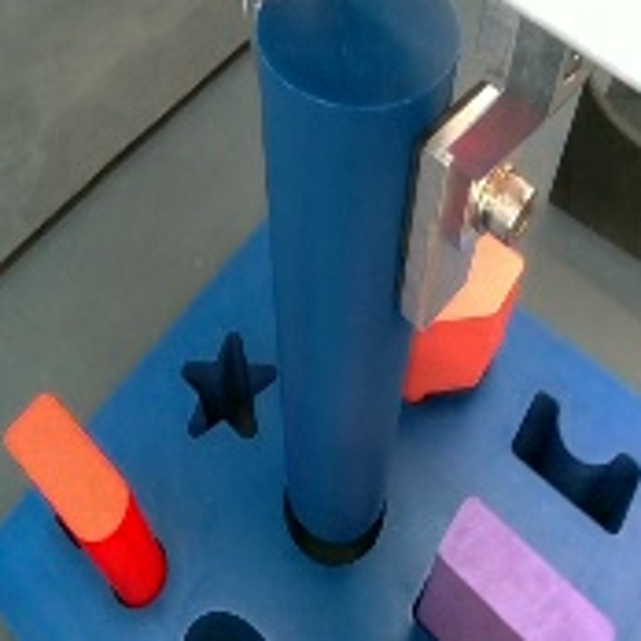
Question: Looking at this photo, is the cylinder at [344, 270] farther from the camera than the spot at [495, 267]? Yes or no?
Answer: No.

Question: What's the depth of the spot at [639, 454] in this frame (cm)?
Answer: Approximately 25.1cm.

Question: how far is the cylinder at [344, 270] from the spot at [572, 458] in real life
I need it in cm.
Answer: Approximately 16.9cm.

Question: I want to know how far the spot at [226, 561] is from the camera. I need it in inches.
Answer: Approximately 9.2in.

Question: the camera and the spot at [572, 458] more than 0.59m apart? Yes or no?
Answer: No.

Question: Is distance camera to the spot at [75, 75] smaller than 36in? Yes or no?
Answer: Yes.

